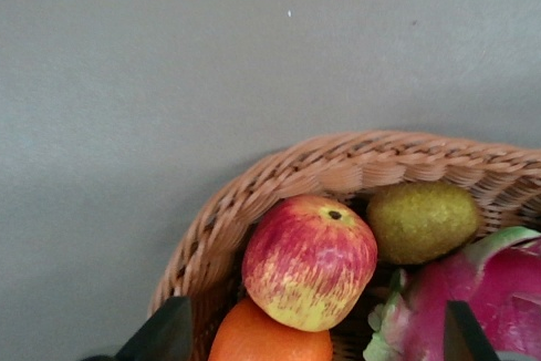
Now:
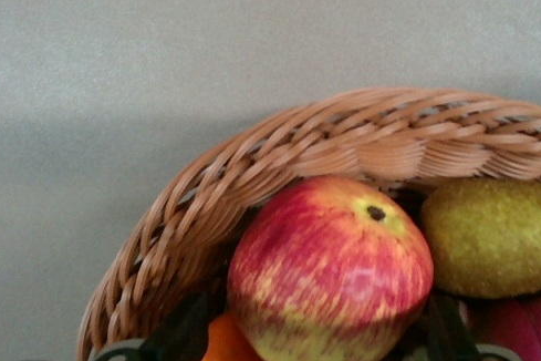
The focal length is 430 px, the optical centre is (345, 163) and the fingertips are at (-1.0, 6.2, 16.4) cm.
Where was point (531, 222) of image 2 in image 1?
[434, 207]
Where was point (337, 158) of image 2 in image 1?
[305, 183]
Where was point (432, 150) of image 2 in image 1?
[366, 169]
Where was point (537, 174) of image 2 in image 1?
[440, 176]
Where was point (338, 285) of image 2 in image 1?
[315, 260]
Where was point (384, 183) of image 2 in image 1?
[341, 195]
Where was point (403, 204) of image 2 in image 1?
[355, 208]
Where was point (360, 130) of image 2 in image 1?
[317, 163]
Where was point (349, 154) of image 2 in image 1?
[312, 179]
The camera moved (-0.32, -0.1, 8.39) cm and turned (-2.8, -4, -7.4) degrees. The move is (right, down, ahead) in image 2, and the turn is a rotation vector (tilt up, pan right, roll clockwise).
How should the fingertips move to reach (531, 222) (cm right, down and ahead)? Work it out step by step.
Match in image 1: (434, 207)
Lens distortion: small
Without the rotation = (434, 207) rotated by (2.8, 4, 7.4) degrees = (460, 200)
Parallax in x = 460 - 531 = -71 px
Pixels from centre = 460 - 345 = 115 px
Depth = (focal length * move right - pixels from centre * move ahead) / parallax = (430 * (-0.32) - 115 * 8.39) / (-71) = (-137.6 - 964.85) / (-71) = -1102.45 / (-71) = 15.5 cm
Right of the camera = (x - centre x) * depth / focal length = (531 - 345) * 15.5 / 430 = 6.7 cm
Down from the camera = (y - centre y) * depth / focal length = (222 - 163) * 15.5 / 430 = 2.1 cm
Offset = (right, down, depth) - fingertips = (6.7, 2.1, 15.5) - (-1.0, 6.2, 16.4) = (7.7, -4.1, -0.9) cm
Would the fingertips close on that exact spot? no
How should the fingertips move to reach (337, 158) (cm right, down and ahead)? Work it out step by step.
Match in image 1: (305, 183)
Lens distortion: small
Without the rotation = (305, 183) rotated by (2.8, 4, 7.4) degrees = (334, 159)
Parallax in x = 334 - 337 = -3 px, too small to triangulate
Estimated depth: about 16.2 cm
Right of the camera = (x - centre x) * depth / focal length = (337 - 345) * 16.2 / 430 = -0.3 cm
Down from the camera = (y - centre y) * depth / focal length = (158 - 163) * 16.2 / 430 = -0.2 cm
Offset = (right, down, depth) - fingertips = (-0.3, -0.2, 16.2) - (-1.0, 6.2, 16.4) = (0.7, -6.4, -0.2) cm
Would the fingertips close on that exact spot? no
